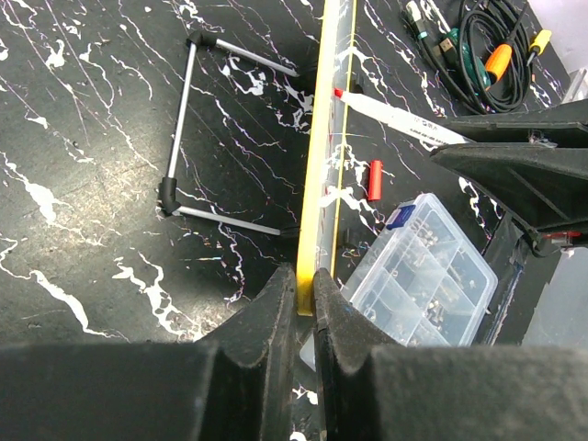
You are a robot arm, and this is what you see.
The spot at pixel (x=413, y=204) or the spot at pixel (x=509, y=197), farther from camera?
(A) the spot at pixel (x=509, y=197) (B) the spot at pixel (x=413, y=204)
B
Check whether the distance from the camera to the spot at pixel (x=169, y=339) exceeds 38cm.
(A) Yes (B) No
B
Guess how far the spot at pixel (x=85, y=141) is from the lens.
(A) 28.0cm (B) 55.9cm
A
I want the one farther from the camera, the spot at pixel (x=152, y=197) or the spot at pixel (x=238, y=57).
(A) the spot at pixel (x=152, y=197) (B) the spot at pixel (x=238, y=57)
B
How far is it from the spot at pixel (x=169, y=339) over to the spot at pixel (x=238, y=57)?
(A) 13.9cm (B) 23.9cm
B
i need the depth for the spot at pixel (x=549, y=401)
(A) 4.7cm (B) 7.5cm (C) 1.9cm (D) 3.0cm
D
